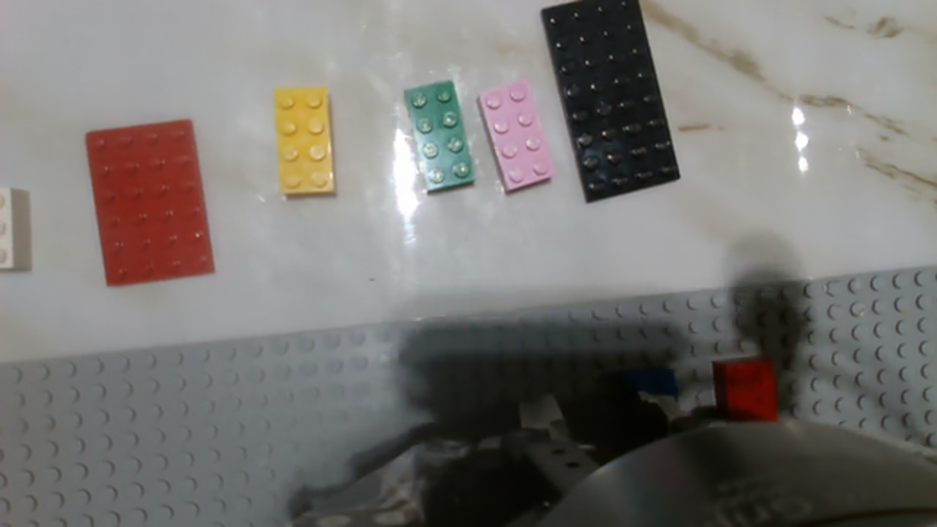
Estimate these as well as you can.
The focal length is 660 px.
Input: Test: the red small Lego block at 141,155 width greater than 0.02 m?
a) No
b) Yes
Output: b) Yes
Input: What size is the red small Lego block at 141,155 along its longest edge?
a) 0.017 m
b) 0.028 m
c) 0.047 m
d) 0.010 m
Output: c) 0.047 m
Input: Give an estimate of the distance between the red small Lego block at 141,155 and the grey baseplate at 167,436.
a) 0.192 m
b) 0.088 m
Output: b) 0.088 m
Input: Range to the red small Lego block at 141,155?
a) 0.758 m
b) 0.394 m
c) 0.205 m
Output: c) 0.205 m
